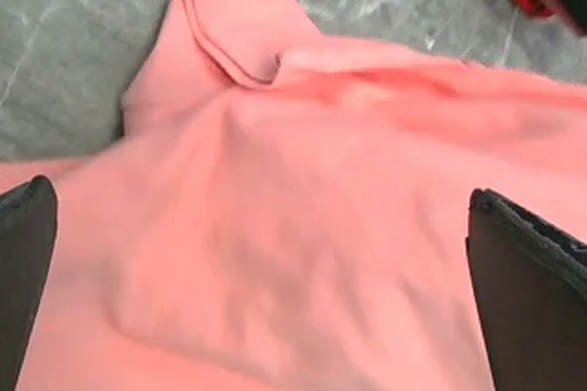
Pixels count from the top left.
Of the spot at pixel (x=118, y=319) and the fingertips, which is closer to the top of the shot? the fingertips
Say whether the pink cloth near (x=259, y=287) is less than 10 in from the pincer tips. yes
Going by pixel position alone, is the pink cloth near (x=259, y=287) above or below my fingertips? below
